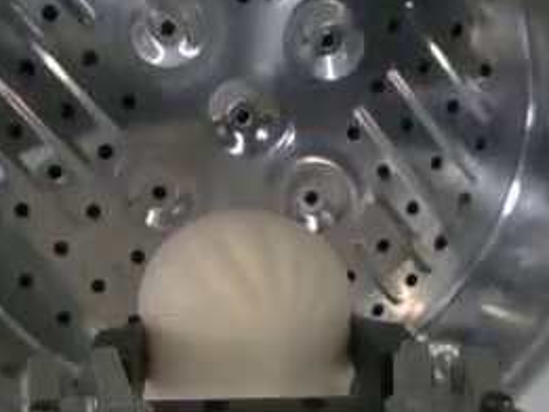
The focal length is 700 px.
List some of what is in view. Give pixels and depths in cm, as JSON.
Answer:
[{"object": "perforated tray", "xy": [230, 106], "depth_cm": 31.2}]

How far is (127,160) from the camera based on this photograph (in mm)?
309

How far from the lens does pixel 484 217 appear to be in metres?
0.35

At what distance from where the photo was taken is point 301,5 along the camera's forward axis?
30.9 centimetres

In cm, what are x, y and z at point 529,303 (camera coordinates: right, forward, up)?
(11.1, 31.1, -4.3)

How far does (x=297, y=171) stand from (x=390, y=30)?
0.08 meters

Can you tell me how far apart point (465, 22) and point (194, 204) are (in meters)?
0.15

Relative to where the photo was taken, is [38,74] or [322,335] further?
[38,74]

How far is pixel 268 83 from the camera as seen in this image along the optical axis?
1.029 ft

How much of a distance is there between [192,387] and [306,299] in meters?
0.04

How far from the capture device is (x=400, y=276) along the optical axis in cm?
35.1

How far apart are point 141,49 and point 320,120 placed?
0.09 metres

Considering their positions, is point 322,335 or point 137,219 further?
point 137,219

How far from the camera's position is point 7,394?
0.27m

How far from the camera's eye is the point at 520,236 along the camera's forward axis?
336 mm

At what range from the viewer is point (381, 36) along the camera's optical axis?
321 millimetres

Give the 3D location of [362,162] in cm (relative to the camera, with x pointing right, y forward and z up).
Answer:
(4.2, 33.4, 2.1)

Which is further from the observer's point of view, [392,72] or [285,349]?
[392,72]
